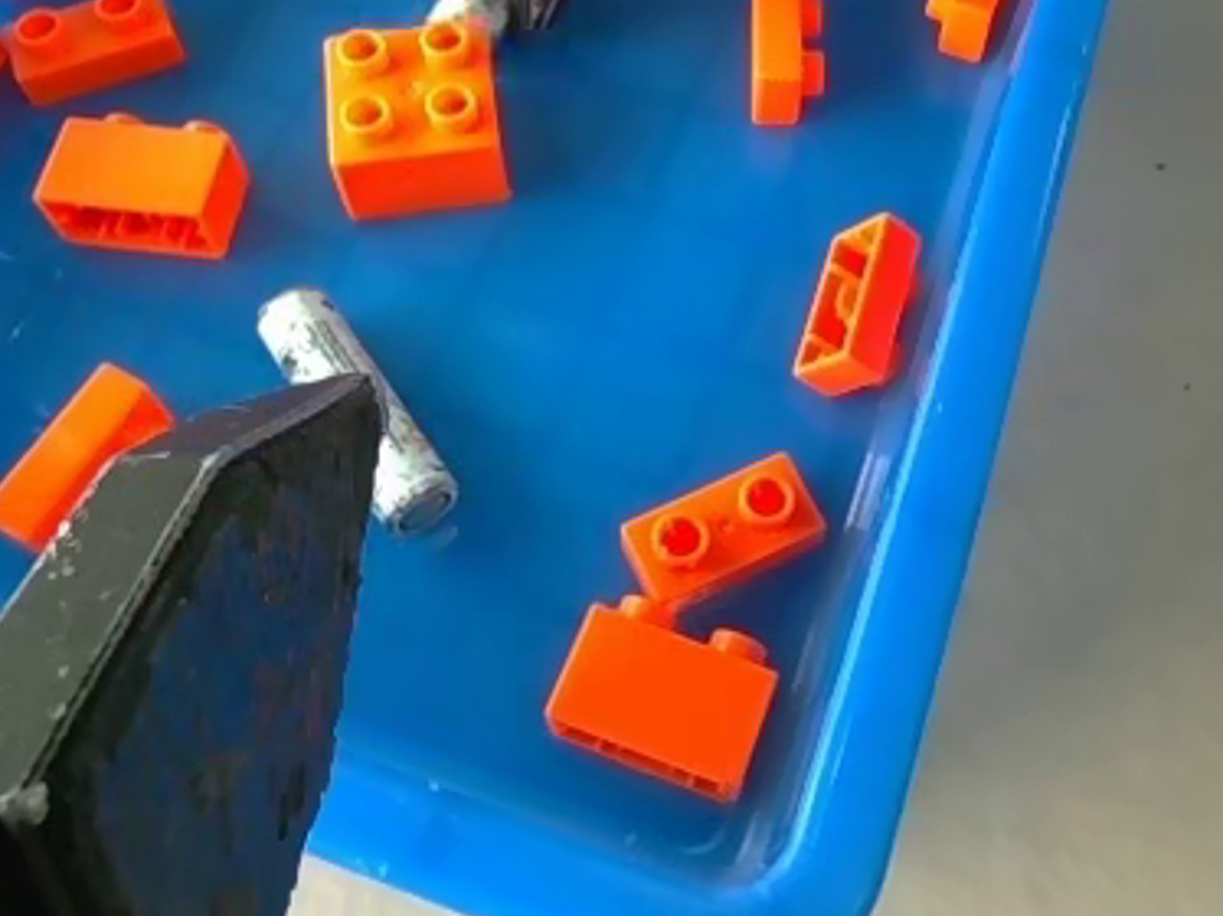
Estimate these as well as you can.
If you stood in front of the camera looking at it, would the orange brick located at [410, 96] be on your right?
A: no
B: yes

B

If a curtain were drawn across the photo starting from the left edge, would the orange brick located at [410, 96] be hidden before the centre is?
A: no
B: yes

B

